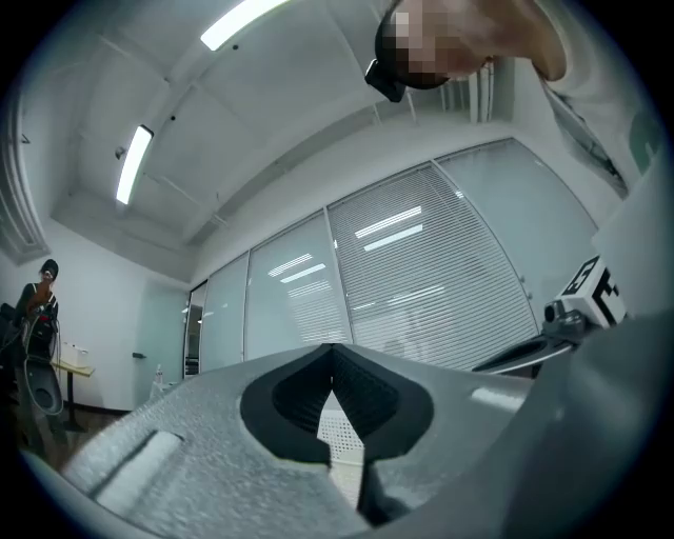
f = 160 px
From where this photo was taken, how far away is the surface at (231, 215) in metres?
2.76 m

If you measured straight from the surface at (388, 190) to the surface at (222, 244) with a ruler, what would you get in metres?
2.73 m

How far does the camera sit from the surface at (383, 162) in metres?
1.45 m

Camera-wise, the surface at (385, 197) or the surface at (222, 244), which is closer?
The surface at (385, 197)

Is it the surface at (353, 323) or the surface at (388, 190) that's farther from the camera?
The surface at (388, 190)

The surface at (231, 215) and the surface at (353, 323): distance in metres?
3.15 m

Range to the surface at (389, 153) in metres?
1.47 m

